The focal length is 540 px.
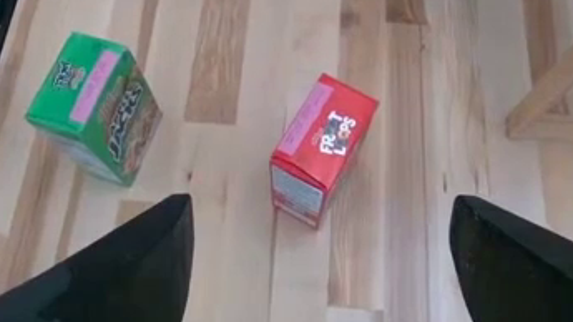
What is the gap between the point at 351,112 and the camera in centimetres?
34.8

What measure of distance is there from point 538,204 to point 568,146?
63mm

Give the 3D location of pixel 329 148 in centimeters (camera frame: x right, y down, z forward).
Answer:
(2.7, -0.8, 33.9)

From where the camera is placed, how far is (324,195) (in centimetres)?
34.3

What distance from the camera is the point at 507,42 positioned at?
0.506m

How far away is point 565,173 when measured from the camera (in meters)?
0.462

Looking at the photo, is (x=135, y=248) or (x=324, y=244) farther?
(x=324, y=244)

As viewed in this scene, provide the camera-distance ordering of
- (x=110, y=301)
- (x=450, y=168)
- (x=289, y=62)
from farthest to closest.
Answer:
(x=289, y=62)
(x=450, y=168)
(x=110, y=301)

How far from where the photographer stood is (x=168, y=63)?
19.59 inches

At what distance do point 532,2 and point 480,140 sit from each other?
163mm

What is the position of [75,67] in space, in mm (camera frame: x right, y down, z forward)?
(-145, -65, 359)

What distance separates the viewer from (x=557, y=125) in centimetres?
47.3

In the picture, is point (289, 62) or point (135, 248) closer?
point (135, 248)

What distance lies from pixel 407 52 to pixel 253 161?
181mm

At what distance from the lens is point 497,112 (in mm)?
482

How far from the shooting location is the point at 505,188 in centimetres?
45.8

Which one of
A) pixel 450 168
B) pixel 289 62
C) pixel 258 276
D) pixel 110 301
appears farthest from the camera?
pixel 289 62

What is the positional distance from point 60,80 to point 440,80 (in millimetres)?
326

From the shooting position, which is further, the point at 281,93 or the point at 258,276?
the point at 281,93

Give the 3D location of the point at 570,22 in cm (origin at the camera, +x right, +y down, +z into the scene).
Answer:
(27.5, -13.5, 51.4)

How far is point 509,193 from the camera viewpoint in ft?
1.496

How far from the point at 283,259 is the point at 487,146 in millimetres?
203

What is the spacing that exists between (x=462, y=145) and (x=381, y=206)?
0.305ft
